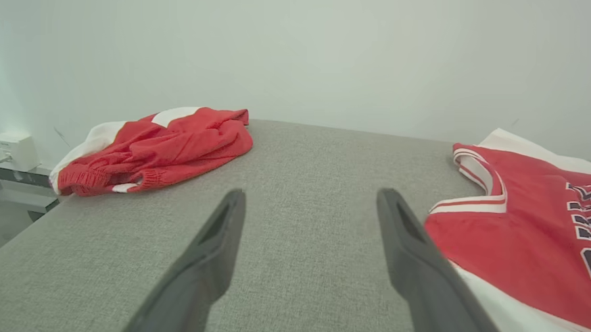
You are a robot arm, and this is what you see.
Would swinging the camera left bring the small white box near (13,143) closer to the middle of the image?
yes

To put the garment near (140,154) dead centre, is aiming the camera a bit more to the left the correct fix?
yes

